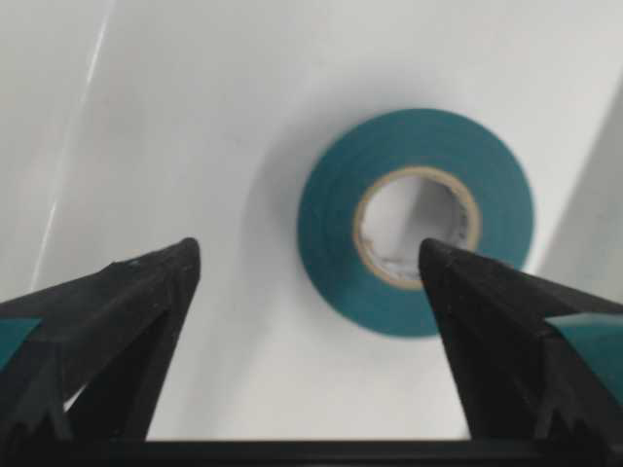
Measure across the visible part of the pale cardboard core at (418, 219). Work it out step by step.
True size ≈ 3.7 cm
Edge pixels: (362, 259), (465, 187)
Size in the image = √((465 - 362)² + (259 - 187)²) = 126 px
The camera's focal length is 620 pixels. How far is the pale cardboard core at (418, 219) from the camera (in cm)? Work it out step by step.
Distance from the camera = focal length · true size / size in the image = 620 · 3.7 / 126 = 18.2 cm
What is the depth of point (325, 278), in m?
0.18
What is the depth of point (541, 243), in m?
0.20
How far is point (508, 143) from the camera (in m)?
0.20
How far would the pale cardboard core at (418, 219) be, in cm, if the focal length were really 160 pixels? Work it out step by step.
Distance from the camera = focal length · true size / size in the image = 160 · 3.7 / 126 = 4.7 cm
